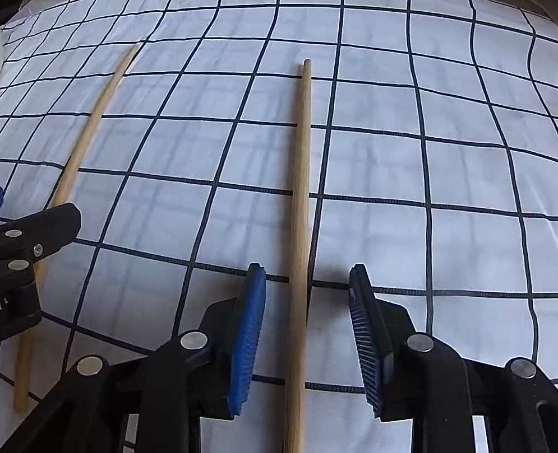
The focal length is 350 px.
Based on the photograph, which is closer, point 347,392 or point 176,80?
point 347,392

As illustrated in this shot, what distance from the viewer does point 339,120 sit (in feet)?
0.535

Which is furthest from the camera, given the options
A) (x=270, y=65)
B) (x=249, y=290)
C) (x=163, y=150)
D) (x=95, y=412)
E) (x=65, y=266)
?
(x=270, y=65)

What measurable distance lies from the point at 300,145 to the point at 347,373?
10.2cm

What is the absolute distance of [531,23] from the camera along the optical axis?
16.3cm

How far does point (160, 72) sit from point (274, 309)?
0.533 ft

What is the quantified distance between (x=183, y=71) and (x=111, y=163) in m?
0.075

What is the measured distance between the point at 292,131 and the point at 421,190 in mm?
67

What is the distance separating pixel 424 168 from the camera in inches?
5.75

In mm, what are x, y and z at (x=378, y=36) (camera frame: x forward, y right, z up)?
(196, 65, 126)

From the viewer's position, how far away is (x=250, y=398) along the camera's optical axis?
4.31 inches

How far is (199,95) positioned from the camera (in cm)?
17.9

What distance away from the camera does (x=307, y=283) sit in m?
0.127

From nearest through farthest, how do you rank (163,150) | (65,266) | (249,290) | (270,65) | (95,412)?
(95,412)
(249,290)
(65,266)
(163,150)
(270,65)

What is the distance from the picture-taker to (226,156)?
15.7 centimetres

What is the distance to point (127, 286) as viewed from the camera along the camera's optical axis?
0.131 metres

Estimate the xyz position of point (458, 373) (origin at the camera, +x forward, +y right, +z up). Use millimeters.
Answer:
(64, 39, -33)

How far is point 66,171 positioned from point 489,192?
0.213 meters

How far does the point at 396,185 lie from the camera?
143 millimetres

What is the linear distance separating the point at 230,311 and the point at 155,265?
2.16 inches

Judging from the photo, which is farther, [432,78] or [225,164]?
[432,78]

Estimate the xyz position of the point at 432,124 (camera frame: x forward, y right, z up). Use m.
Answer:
(0.158, 0.078, 0.052)

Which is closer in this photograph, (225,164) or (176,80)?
(225,164)
